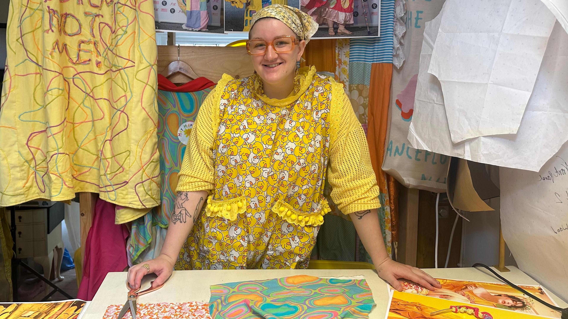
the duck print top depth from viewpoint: 1.67 m
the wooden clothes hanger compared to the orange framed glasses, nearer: the orange framed glasses
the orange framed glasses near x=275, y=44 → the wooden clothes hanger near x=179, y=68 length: 0.51 m
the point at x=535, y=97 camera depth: 1.33 m
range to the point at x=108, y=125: 1.84 m
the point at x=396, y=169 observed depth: 1.98 m
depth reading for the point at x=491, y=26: 1.38 m
